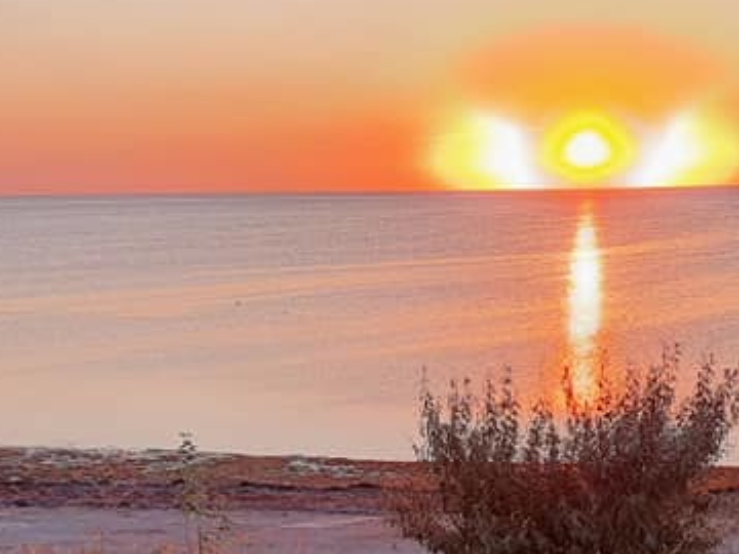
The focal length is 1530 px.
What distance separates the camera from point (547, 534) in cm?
1068

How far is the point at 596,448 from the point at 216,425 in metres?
19.9

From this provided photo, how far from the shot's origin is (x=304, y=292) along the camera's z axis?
65737mm

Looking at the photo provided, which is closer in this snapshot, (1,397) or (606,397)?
(606,397)

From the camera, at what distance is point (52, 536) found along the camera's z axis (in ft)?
52.1

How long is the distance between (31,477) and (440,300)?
3980 cm

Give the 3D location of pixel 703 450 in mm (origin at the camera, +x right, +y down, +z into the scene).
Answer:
(2434, 1270, 10959)

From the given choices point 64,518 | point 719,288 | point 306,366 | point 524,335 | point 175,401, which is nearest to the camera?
point 64,518

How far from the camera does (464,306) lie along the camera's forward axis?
5730 centimetres

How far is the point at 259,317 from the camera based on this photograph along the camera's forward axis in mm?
53826

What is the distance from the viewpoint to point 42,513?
17.9m

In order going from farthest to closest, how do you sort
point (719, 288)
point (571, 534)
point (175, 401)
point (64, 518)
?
point (719, 288) > point (175, 401) > point (64, 518) > point (571, 534)

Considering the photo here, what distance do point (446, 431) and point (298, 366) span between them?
2812 cm

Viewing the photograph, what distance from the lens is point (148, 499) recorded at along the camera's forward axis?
1912cm

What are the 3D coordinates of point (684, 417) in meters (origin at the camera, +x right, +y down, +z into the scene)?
(2.36, 1.05, 11.25)

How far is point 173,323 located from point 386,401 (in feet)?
65.9

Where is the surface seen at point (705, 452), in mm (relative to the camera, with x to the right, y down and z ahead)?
(2457, 1289, 10995)

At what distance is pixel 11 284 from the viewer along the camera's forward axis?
7266 centimetres

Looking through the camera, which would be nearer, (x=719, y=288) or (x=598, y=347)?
(x=598, y=347)

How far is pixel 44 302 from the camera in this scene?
60.9 metres

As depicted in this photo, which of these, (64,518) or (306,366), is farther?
(306,366)

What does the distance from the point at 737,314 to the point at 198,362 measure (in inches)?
826

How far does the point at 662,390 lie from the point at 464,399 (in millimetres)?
1486
